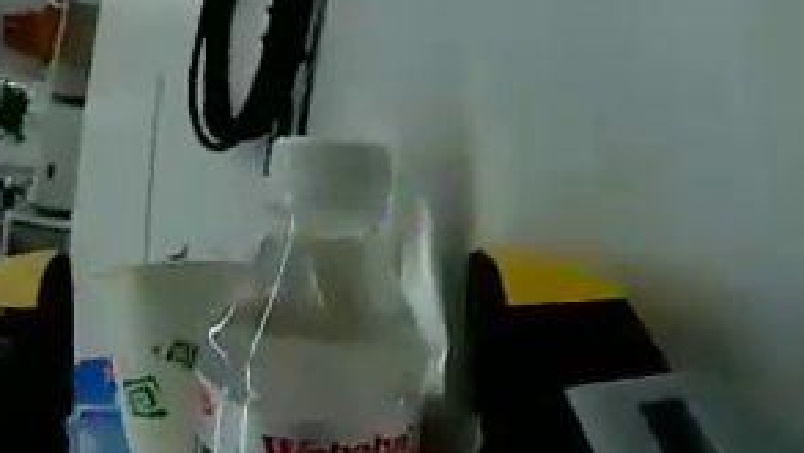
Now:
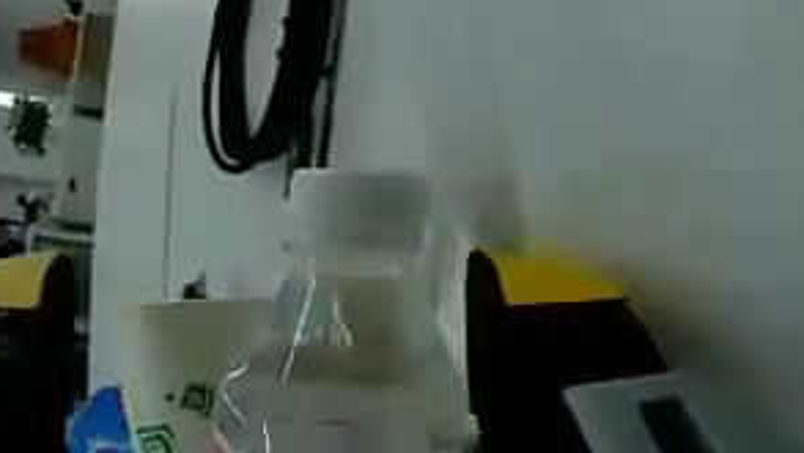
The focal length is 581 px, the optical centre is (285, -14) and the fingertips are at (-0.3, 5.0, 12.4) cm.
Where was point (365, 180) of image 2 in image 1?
[337, 148]
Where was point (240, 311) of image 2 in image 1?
[222, 272]
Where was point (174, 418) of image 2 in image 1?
[160, 370]
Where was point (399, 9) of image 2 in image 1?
[375, 2]
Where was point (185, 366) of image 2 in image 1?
[170, 323]
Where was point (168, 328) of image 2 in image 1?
[156, 287]
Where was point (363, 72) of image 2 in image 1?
[343, 61]
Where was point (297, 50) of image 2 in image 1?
[281, 36]
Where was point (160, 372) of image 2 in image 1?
[147, 326]
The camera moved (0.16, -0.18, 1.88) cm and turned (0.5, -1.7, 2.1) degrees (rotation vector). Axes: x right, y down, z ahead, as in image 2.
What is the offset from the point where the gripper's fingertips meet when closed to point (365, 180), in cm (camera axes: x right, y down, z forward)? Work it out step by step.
Match in image 1: (337, 148)
Lens distortion: too large to triangulate
Depth ~ 12.2 cm
Right of the camera ~ 1.8 cm
Down from the camera ~ 4.3 cm
Offset = (right, down, depth) - fingertips = (1.8, 4.3, 12.2) - (-0.3, 5.0, 12.4) = (2.1, -0.7, -0.2) cm
Between the fingers? maybe
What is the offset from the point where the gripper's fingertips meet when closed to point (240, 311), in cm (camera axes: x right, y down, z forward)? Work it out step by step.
Match in image 1: (222, 272)
Lens distortion: too large to triangulate
Depth ~ 16.2 cm
Right of the camera ~ -1.4 cm
Down from the camera ~ 10.2 cm
Offset = (right, down, depth) - fingertips = (-1.4, 10.2, 16.2) - (-0.3, 5.0, 12.4) = (-1.1, 5.2, 3.8) cm
Between the fingers? no
